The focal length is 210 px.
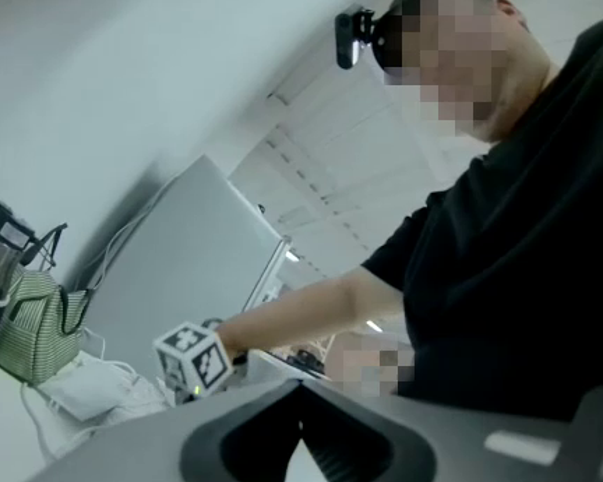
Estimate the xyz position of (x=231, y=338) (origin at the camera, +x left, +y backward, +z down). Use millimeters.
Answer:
(110, -294, 151)

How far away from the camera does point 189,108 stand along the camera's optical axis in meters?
0.60

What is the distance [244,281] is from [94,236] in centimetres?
54.1

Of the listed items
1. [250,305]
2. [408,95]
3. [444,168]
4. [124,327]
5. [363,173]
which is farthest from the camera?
[363,173]

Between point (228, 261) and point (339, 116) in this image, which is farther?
point (339, 116)

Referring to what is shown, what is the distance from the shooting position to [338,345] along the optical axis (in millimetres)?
4648

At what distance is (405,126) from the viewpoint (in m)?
1.54

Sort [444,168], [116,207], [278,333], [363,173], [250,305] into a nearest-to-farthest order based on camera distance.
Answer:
[278,333] → [116,207] → [250,305] → [444,168] → [363,173]

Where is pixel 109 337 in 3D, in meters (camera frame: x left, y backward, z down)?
(0.535, -0.415, 0.247)

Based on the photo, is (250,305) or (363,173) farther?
(363,173)

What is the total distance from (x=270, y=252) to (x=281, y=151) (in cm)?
175.0

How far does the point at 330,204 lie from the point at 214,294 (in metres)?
2.20

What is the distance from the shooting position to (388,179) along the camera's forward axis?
2012 mm

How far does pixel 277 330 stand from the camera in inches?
11.98

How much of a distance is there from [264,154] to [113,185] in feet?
6.38

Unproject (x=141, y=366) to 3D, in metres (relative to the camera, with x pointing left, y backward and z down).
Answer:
(0.485, -0.464, 0.363)

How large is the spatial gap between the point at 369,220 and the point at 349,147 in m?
0.99

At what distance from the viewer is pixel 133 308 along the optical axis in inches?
18.83

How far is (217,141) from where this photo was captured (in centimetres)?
131.7

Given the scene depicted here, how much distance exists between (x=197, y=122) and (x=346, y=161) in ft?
5.21

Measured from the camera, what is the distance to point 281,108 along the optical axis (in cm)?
179.1

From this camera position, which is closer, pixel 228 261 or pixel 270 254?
pixel 228 261

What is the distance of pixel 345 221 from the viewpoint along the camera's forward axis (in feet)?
9.22
